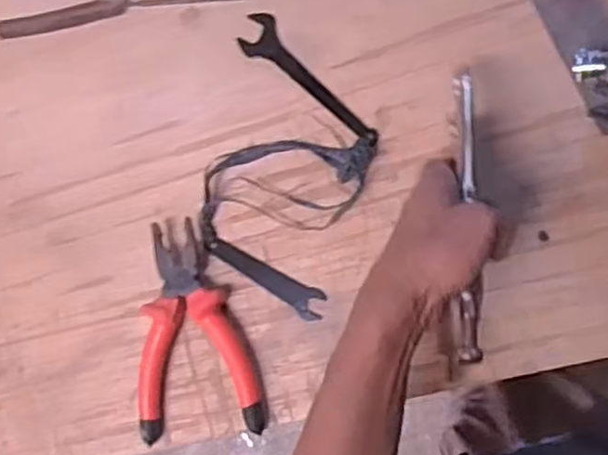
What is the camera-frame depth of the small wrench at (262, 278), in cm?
62.7
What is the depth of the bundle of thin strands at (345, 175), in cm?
61.8
